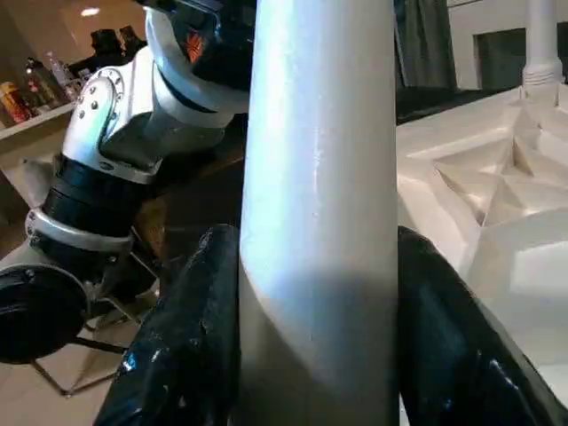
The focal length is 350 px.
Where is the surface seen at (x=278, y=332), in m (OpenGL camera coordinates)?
(-0.001, -0.025, -0.074)

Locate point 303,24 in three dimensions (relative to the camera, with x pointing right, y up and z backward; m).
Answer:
(0.005, 0.047, -0.085)

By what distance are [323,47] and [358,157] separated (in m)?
0.028

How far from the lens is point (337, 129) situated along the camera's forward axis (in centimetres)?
7.9

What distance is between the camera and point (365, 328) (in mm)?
74

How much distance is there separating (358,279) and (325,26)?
60 mm

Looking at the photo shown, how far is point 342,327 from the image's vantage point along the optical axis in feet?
0.239

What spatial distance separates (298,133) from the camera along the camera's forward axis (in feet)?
0.261

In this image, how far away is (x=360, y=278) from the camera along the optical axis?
76 mm

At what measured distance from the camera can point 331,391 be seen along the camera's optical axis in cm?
7.2

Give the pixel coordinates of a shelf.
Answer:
(37,121)

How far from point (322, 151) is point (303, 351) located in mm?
43

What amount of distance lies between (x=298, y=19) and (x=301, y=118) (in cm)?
2.7

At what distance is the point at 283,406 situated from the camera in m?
0.072

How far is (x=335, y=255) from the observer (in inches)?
2.95
